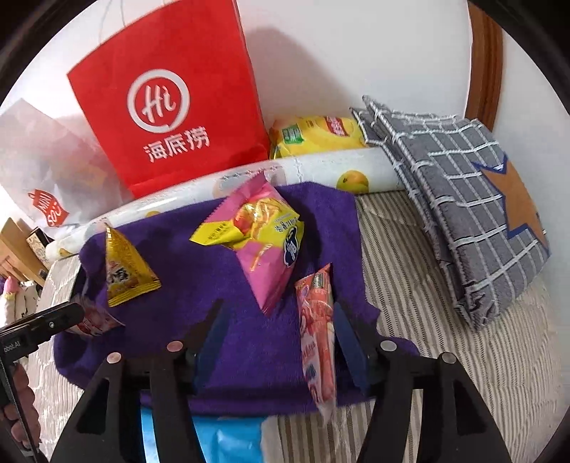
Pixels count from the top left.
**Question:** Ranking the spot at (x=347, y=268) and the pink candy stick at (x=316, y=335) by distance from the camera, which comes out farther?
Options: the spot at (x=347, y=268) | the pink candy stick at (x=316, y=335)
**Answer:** the spot at (x=347, y=268)

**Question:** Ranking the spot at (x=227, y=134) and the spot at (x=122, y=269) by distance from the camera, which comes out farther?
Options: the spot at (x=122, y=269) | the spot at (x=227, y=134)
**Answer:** the spot at (x=227, y=134)

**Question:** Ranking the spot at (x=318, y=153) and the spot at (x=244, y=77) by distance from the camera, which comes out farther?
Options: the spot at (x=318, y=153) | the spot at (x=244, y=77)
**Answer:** the spot at (x=318, y=153)

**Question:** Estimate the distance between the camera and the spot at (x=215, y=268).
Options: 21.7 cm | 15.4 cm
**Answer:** 21.7 cm

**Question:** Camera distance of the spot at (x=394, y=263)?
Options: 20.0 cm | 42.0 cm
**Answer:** 20.0 cm

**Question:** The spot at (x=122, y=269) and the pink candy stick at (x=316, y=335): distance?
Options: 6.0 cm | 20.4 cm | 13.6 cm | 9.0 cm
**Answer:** 20.4 cm

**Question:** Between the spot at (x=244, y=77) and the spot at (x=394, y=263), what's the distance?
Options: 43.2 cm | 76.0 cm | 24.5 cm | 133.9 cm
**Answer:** 24.5 cm

